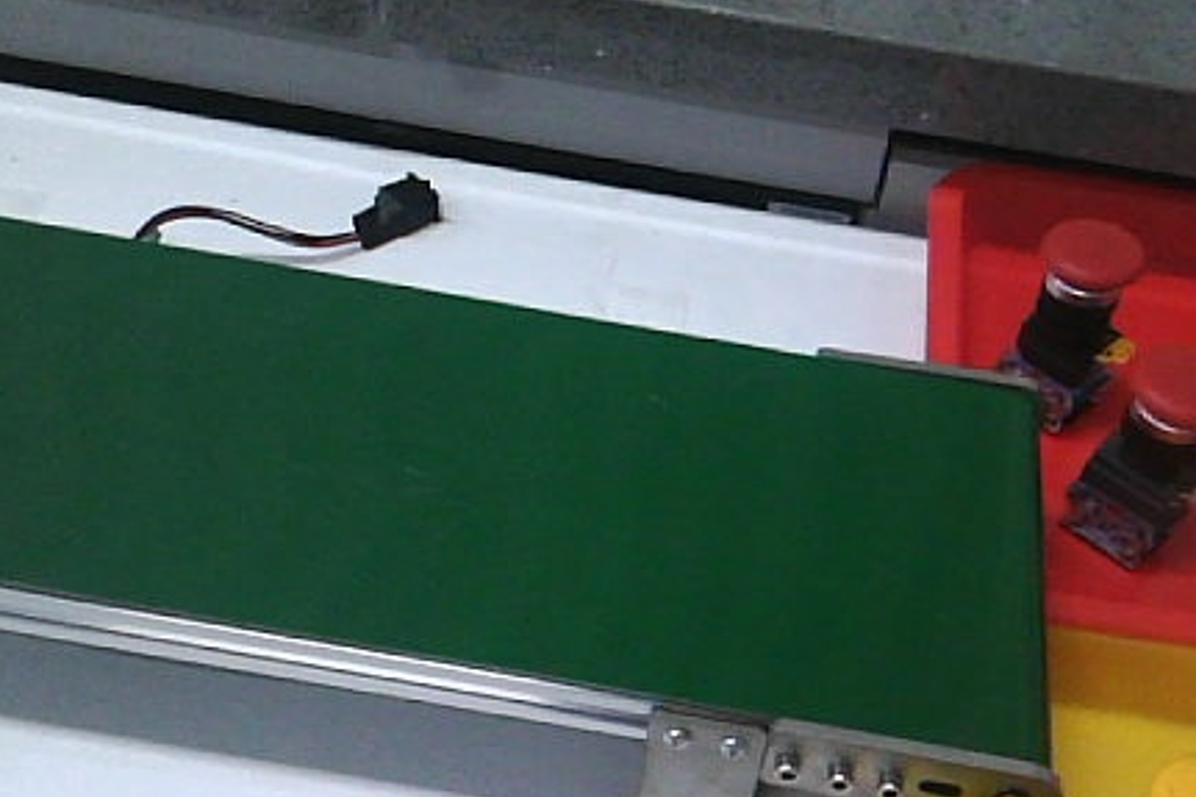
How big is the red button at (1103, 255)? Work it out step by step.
Real span ≈ 3.6 cm
Edge pixels: (1041, 255), (1144, 255)
Span in the image = 1144 − 1041 = 103 px
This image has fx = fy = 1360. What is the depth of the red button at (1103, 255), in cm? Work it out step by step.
Depth = focal length × real span ÷ span in the image = 1360 × 3.6 ÷ 103 = 47.5 cm
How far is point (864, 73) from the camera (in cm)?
56.3
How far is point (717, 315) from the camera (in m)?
0.584
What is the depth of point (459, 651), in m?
0.378
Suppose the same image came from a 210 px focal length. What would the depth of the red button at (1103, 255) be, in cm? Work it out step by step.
Depth = focal length × real span ÷ span in the image = 210 × 3.6 ÷ 103 = 7.3 cm
